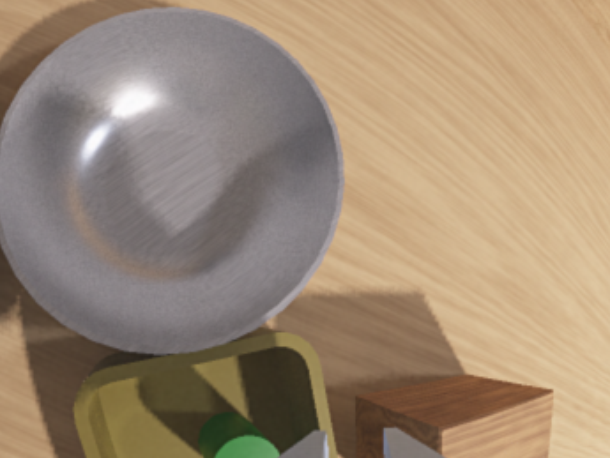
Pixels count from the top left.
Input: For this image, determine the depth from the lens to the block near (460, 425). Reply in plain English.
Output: From the lens, the block near (460, 425) is about 16.8 centimeters away.
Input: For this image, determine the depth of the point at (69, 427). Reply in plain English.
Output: From the lens, the point at (69, 427) is about 17.1 centimeters away.
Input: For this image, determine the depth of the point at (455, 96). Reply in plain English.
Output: From the lens, the point at (455, 96) is about 31.9 centimeters away.
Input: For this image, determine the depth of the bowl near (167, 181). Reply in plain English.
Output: From the lens, the bowl near (167, 181) is about 21.2 centimeters away.
